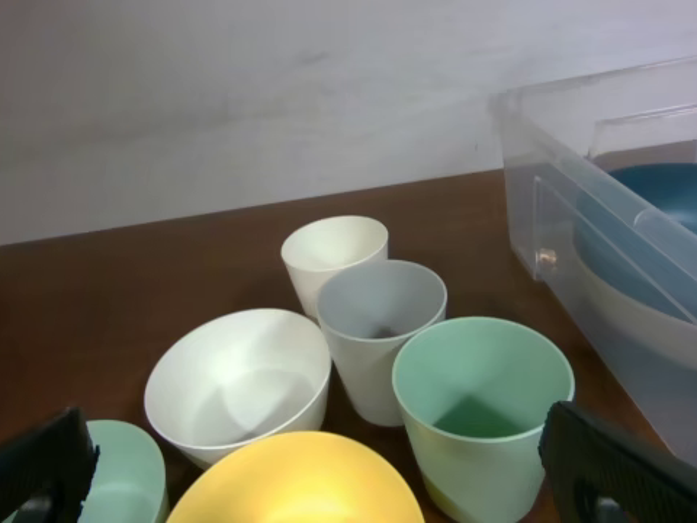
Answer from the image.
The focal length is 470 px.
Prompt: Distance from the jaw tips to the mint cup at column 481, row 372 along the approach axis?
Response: The mint cup at column 481, row 372: 13.2 centimetres.

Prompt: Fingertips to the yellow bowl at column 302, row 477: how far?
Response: Looks like 16.9 centimetres.

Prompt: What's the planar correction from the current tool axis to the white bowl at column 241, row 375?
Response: It's 6.1 centimetres left and 16.2 centimetres down in the gripper's frame.

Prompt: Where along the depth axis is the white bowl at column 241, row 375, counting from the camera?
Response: Roughly 35.7 centimetres.

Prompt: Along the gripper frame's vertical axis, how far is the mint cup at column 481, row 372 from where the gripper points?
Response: The gripper's vertical error to the mint cup at column 481, row 372, expressed in its own frame, is 9.3 centimetres down.

